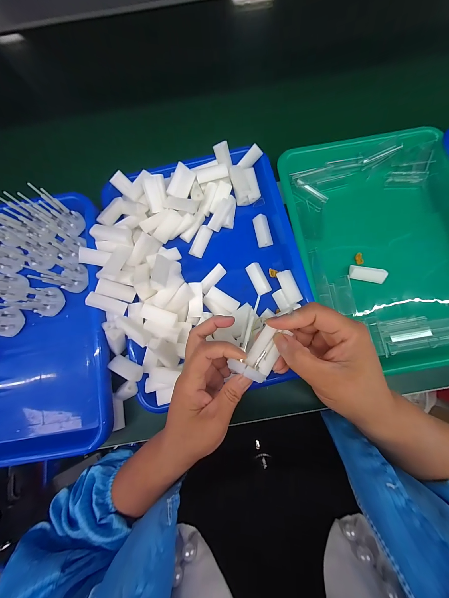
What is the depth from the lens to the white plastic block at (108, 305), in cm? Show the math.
Edges: (86, 297), (125, 311)
Actual span across the view: about 5.4 cm
Span in pixels = sqrt((125 - 86)^2 + (311 - 297)^2) = 41 px
Focal length: about 230 px
Depth = focal length * actual span / span in pixels = 230 * 5.4 / 41 = 30.3 cm
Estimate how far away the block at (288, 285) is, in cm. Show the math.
Edges: (282, 271), (296, 303)
Actual span across the view: about 4.8 cm
Span in pixels = sqrt((296 - 282)^2 + (303 - 271)^2) = 35 px
Depth = focal length * actual span / span in pixels = 230 * 4.8 / 35 = 31.5 cm
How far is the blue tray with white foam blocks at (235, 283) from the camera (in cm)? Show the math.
Edges: (266, 156), (150, 411)
Actual span across the view: about 38.7 cm
Span in pixels = sqrt((266 - 150)^2 + (411 - 156)^2) = 280 px
Depth = focal length * actual span / span in pixels = 230 * 38.7 / 280 = 31.8 cm
